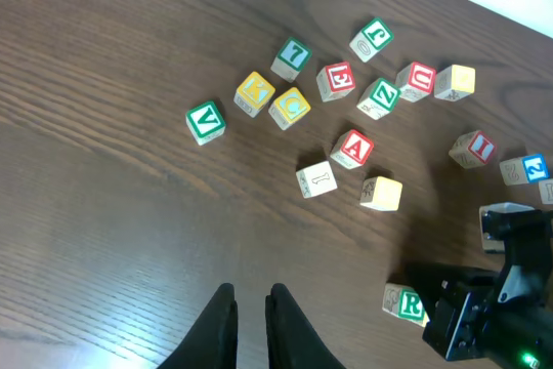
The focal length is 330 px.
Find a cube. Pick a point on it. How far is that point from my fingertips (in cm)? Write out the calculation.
Where the fingertips would meet: pixel (245, 303), depth ≈ 9.5 cm
Cube: pixel (354, 149), depth ≈ 35.1 cm
Forward = object depth - fingertip depth = 35.1 - 9.5 = 25.6 cm
Right of the fingertips ≈ 11.3 cm
Down from the fingertips ≈ -7.2 cm
Distance = √(forward² + right² + down²) = √(25.6² + 11.3² + (-7.2)²) = 28.9 cm
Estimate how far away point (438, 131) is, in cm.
40.3
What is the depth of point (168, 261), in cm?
34.0
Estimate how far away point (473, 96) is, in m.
0.416
